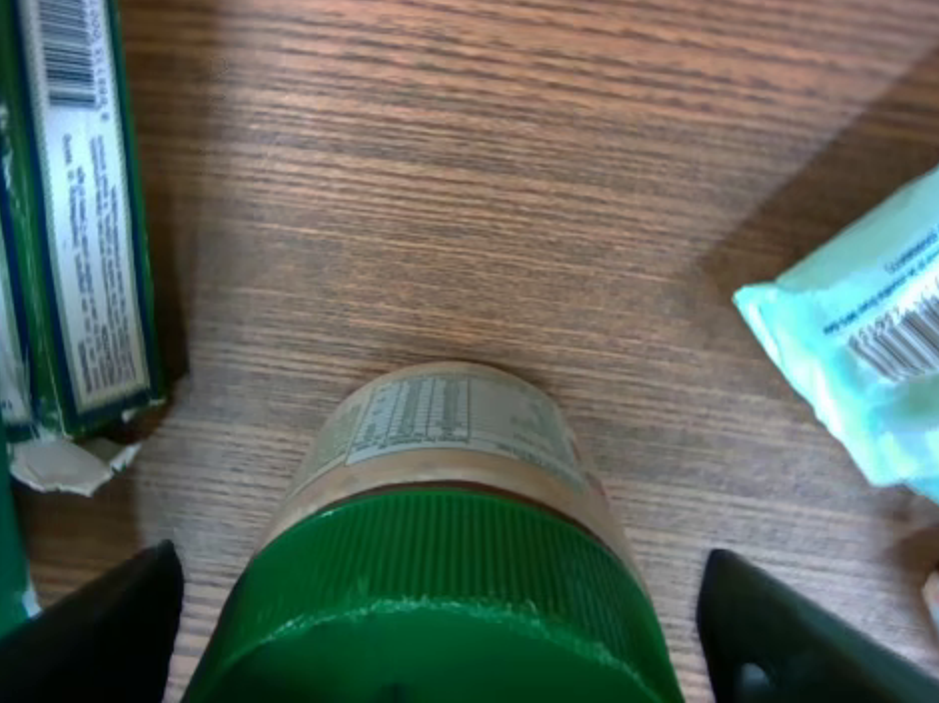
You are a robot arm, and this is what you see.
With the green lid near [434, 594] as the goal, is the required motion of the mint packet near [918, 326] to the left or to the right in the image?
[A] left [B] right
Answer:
A
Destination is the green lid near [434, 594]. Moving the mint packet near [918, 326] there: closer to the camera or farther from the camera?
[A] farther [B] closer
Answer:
B
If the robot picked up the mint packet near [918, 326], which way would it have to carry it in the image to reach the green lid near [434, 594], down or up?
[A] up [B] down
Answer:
B
